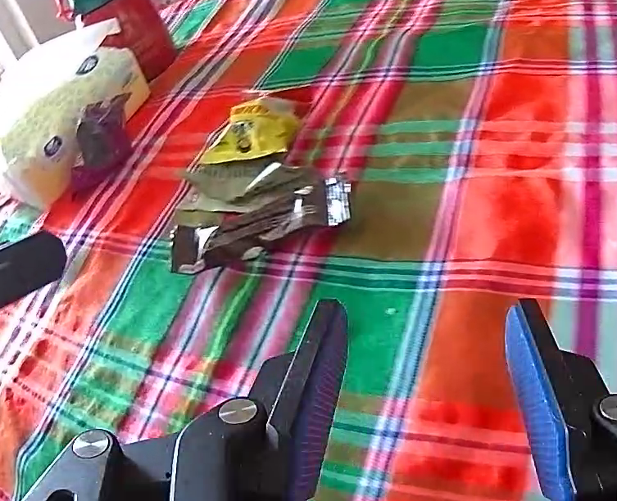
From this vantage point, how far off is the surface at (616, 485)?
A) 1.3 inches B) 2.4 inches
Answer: B
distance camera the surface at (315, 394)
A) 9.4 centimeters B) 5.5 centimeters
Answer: A
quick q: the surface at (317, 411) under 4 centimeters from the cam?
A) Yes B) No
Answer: B
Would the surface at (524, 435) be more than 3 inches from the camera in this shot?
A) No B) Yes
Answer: B
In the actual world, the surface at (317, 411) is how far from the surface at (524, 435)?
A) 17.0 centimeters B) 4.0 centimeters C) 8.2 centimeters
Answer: C
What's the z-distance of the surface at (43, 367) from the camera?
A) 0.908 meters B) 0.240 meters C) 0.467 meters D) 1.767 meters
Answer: B
